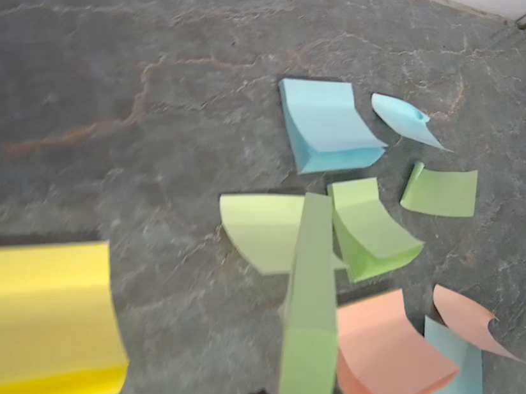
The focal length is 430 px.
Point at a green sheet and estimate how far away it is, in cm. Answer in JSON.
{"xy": [379, 248], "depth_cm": 32.6}
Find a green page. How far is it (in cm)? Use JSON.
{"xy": [439, 191], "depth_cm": 40.2}
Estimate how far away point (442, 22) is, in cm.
54.4
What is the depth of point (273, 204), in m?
0.32
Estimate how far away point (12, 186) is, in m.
0.24
